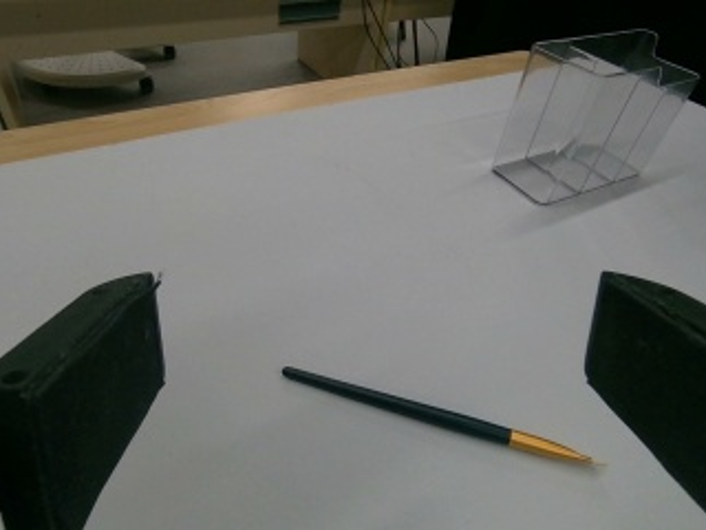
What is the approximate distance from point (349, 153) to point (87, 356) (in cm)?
35.0

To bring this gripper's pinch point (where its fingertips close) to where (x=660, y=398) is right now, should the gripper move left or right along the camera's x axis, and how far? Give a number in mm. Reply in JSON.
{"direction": "right", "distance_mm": 48}

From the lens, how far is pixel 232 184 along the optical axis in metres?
0.349

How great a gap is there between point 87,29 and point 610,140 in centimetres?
128.5

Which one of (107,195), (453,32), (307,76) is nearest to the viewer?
(107,195)

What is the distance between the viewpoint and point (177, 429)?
208 millimetres

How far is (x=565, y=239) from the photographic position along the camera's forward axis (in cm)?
34.4

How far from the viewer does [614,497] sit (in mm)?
211

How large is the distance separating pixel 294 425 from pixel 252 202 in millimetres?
173

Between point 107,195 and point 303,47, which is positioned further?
point 303,47

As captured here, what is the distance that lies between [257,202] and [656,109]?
30.0 centimetres

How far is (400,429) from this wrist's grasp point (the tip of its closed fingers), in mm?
130

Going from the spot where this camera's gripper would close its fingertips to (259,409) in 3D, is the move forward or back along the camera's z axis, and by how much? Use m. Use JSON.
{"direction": "forward", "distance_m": 0.106}

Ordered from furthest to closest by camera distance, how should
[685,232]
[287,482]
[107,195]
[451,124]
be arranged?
[451,124] → [685,232] → [107,195] → [287,482]

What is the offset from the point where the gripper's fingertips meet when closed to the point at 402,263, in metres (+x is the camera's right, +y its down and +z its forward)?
(0.028, -0.008, 0.192)

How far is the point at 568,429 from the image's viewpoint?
9.16 inches

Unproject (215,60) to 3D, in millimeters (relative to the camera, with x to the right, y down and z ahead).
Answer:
(-584, -862, 1986)

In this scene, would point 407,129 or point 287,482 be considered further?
point 407,129

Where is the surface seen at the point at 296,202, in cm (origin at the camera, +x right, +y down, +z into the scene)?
(-4.1, -4.5, 34.1)

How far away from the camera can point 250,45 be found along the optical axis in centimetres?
215.2

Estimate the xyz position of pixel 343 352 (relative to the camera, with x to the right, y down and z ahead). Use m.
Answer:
(-0.006, 0.045, 0.250)

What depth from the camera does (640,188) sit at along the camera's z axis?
40.6cm

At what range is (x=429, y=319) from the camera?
0.274 m

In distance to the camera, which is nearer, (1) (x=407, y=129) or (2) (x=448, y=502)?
(2) (x=448, y=502)

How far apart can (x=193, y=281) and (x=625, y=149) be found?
1.096 feet

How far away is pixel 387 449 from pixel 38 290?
0.205m

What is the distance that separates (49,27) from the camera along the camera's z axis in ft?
3.675
